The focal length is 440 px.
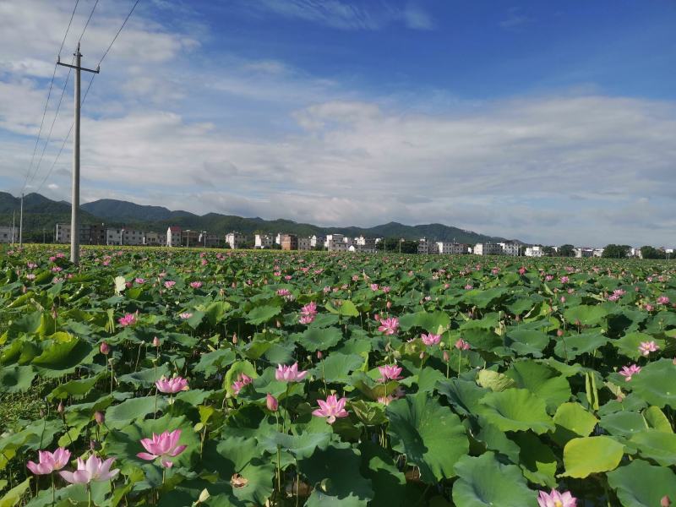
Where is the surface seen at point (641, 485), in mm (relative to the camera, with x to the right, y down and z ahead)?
(1073, 819, 1548)

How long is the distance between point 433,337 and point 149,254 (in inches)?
611

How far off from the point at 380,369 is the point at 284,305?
3.50 meters

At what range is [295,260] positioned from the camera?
16.9m

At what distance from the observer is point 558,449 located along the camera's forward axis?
2.13 metres

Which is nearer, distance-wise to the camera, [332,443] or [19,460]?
[332,443]

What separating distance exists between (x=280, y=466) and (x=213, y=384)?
5.71ft

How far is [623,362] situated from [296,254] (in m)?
23.6

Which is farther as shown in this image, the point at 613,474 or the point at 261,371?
the point at 261,371

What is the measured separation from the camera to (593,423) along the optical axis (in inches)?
75.8

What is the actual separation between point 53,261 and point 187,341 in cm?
758

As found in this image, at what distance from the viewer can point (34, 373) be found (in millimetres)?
2885

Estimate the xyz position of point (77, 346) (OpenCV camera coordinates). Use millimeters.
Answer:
(-1843, 660, 3098)

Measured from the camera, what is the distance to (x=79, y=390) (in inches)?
98.0

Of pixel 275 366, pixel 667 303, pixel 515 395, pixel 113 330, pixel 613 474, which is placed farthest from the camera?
pixel 667 303

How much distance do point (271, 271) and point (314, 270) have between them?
39.8 inches

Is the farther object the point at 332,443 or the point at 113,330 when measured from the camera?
the point at 113,330

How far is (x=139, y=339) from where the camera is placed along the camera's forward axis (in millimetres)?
3496

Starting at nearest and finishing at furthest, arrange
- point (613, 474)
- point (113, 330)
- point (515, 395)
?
point (613, 474) < point (515, 395) < point (113, 330)

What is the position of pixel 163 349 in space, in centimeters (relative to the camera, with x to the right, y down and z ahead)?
(-166, 91, 417)

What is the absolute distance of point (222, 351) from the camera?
10.2ft

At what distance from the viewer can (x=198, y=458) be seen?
1777mm

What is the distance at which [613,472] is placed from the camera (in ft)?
5.17
